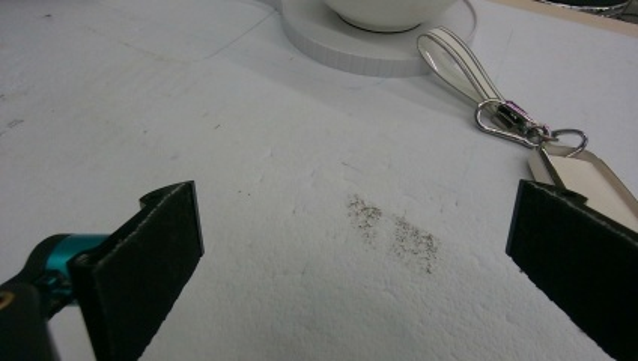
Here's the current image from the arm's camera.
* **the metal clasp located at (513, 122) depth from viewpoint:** 8 in
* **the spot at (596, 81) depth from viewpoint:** 10 in
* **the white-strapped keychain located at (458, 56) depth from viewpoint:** 8 in
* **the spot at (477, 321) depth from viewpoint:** 5 in
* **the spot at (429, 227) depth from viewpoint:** 7 in
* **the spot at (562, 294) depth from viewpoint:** 3 in
